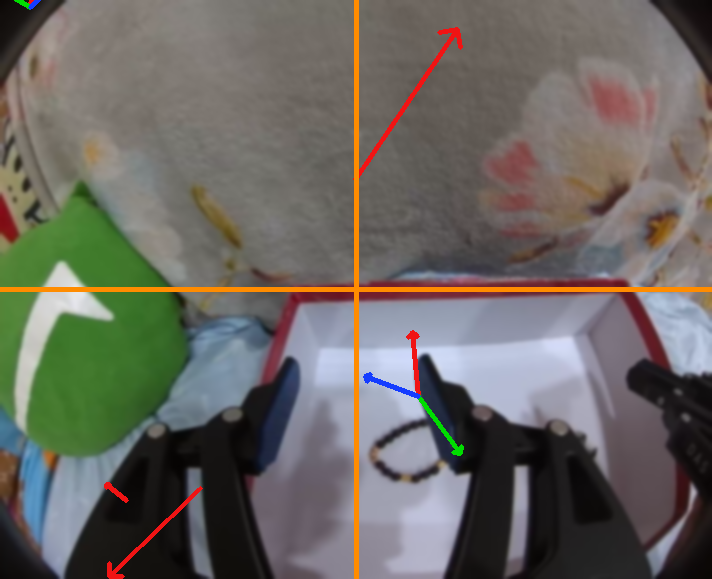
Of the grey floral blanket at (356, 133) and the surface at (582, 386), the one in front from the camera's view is the grey floral blanket at (356, 133).
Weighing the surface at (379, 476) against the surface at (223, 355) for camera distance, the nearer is the surface at (379, 476).
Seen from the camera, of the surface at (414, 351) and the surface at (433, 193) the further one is the surface at (414, 351).
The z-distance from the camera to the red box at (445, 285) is 201 mm.
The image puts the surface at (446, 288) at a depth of 203 mm.
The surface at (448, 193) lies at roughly 195 mm from the camera.
